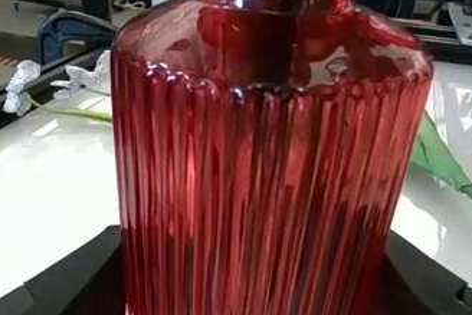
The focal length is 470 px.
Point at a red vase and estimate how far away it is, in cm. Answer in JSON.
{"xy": [271, 79], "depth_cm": 6.2}
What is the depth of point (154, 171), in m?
0.074
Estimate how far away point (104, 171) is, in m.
0.255
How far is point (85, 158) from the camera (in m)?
0.265
